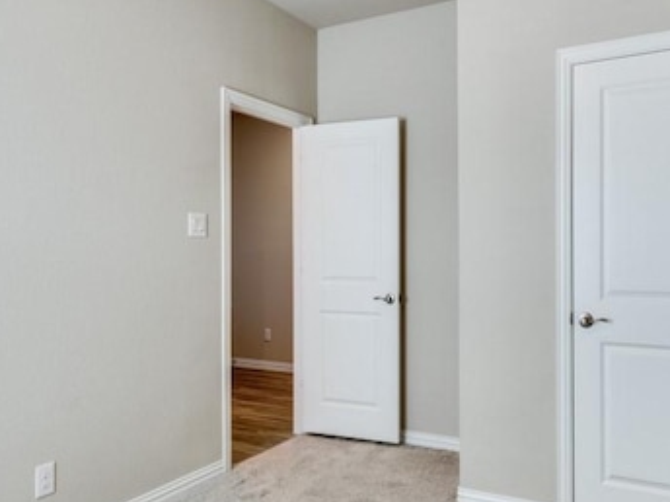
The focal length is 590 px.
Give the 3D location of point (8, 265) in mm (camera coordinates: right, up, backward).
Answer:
(-1220, -59, -2371)

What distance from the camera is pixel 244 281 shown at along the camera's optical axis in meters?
6.32

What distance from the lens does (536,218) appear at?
256 centimetres

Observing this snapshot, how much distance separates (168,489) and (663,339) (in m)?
2.41

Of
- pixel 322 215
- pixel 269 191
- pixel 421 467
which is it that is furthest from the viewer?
pixel 269 191

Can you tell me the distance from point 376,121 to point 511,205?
1388mm

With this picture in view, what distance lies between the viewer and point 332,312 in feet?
12.8

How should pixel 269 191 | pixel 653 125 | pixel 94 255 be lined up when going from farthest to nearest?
pixel 269 191 > pixel 94 255 > pixel 653 125

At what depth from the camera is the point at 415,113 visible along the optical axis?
148 inches

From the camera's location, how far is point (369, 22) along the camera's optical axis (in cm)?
395

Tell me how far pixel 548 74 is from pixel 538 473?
1.79m

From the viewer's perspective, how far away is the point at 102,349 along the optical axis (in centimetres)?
270

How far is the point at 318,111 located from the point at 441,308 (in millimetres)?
1629

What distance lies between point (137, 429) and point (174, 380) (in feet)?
0.96

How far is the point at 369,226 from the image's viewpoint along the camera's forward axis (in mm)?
3772

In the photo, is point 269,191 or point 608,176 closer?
point 608,176

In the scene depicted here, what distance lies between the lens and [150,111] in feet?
9.63

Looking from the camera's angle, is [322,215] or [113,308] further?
[322,215]

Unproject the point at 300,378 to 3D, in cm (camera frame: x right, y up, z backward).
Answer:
(-21, -87, -402)

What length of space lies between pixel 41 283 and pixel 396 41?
256 cm

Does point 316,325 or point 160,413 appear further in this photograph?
point 316,325

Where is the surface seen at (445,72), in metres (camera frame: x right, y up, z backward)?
(0.70, 1.12, -3.64)

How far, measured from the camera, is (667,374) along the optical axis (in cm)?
226
